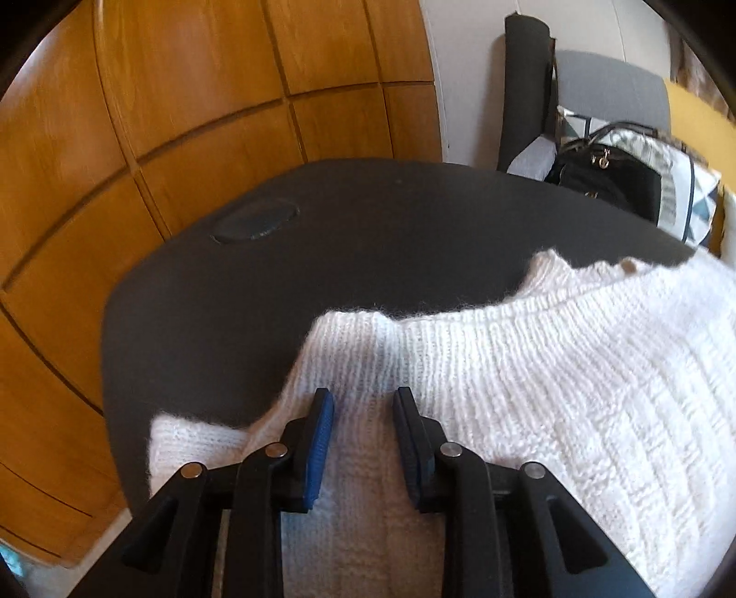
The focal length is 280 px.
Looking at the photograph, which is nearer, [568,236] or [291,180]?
[568,236]

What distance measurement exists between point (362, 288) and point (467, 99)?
1153mm

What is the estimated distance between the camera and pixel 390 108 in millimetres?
746

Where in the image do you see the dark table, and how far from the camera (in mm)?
[276,257], 276 mm

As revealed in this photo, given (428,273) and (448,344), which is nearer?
(448,344)

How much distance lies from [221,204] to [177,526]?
1.985 ft

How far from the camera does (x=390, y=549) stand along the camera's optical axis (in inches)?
2.99

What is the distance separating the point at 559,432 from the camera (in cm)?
9.4

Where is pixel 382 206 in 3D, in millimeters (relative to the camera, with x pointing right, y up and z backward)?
(23, 133, -311)

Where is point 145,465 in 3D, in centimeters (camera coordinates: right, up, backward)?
(-14.9, -9.9, -13.3)

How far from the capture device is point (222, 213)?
0.440 meters

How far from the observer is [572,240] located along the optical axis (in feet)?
0.674

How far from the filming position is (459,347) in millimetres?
134

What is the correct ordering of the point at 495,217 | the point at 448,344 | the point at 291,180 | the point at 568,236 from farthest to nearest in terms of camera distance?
the point at 291,180 > the point at 495,217 > the point at 568,236 > the point at 448,344

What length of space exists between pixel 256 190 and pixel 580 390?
22.76 inches

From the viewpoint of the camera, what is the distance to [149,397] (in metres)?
0.175

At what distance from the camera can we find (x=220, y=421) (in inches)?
6.02

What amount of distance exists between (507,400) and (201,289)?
292mm
